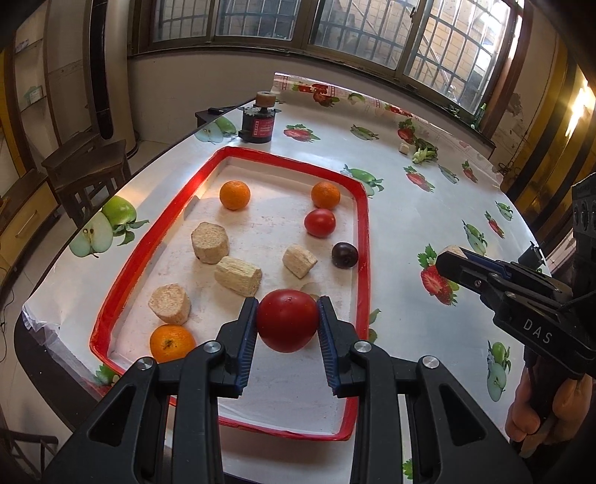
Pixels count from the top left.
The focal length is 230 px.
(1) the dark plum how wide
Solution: 2.8cm.
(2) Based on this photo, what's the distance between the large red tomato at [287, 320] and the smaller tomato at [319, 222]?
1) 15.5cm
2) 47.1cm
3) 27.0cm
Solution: 1
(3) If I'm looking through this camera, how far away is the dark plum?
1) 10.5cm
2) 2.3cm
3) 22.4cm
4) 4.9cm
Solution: 3
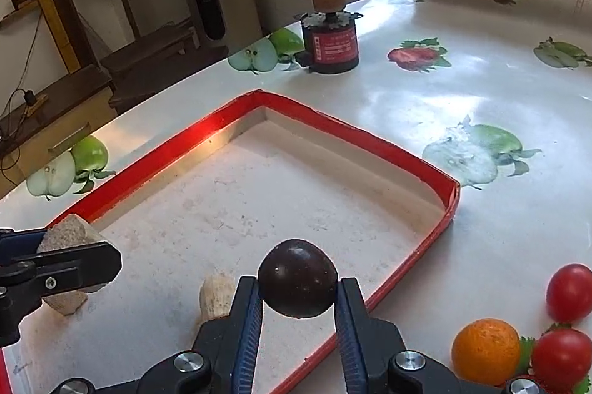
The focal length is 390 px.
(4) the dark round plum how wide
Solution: 2.5cm.
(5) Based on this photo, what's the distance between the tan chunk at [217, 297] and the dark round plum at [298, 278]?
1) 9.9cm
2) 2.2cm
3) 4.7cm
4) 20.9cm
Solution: 1
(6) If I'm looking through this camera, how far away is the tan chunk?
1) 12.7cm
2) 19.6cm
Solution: 2
